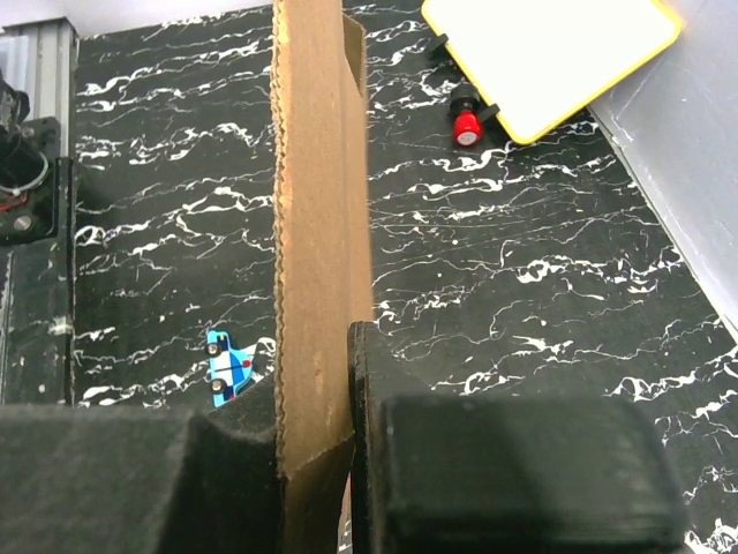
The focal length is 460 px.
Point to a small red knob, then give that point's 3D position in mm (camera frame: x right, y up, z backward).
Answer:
(465,125), at (123, 200, -582)

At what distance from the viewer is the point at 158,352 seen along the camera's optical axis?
48.7 centimetres

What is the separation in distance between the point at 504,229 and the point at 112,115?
21.99 inches

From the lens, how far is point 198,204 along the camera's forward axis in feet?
1.862

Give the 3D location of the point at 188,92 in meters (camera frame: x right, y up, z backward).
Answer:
(-0.262, 0.272, -0.651)

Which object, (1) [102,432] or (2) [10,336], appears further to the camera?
(2) [10,336]

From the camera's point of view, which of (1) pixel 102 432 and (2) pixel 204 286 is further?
(2) pixel 204 286

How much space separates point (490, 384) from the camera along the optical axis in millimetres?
472

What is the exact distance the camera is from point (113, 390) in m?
0.469

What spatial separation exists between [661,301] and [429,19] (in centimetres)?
50.4

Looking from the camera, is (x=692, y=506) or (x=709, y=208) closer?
(x=692, y=506)

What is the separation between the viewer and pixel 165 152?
603mm

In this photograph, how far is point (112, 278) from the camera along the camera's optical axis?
52.4cm

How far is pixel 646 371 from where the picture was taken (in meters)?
0.478

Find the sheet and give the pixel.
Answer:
(317, 208)

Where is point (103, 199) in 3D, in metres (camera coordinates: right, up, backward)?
(-0.340, 0.105, -0.573)

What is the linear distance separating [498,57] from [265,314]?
1.502 feet

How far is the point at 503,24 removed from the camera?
612mm

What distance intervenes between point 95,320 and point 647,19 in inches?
28.34
